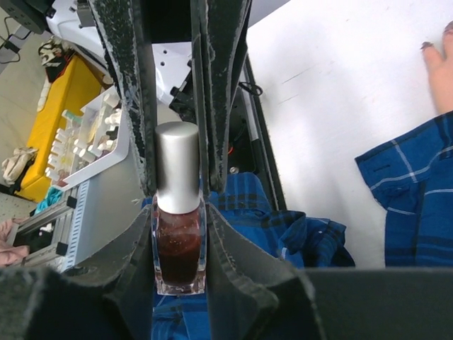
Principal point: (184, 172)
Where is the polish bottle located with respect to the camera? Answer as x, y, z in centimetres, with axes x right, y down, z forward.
-0.2, 1.9, 11.1

